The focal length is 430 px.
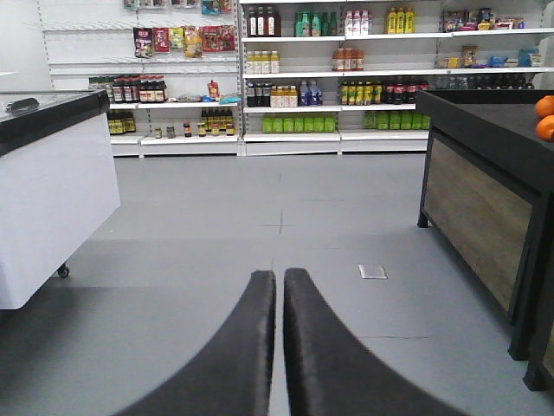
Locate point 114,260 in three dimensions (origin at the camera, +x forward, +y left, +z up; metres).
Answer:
(2.124, 0.793, -0.321)

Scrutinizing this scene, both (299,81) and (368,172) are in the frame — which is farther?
(299,81)

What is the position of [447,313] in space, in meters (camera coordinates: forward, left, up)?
(1.667, -0.664, -0.456)

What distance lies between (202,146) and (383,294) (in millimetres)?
2514

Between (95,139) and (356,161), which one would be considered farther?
(356,161)

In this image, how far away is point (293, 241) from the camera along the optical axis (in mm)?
2273

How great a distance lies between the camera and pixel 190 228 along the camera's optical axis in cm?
246.5

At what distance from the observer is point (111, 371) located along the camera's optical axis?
4.661ft

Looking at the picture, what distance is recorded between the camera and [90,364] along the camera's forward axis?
1453mm

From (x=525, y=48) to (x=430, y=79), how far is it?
843 millimetres

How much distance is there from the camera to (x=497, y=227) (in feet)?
5.013

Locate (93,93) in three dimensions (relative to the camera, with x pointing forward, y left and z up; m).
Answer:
(1.685, 0.713, 0.399)

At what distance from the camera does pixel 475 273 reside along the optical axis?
1.725 meters

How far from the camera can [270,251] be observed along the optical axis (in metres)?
2.175

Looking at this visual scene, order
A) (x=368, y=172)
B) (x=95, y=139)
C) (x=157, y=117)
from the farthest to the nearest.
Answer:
(x=157, y=117)
(x=368, y=172)
(x=95, y=139)

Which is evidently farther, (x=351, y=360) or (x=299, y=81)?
(x=299, y=81)

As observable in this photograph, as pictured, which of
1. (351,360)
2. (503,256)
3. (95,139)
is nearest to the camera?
(351,360)

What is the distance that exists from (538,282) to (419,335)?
0.447 metres

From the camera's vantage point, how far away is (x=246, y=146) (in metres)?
3.879

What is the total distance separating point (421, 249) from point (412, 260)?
14.3cm

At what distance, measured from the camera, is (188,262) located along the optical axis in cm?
208.7

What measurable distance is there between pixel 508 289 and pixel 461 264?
55.3 cm

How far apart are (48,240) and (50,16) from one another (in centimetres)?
335.5
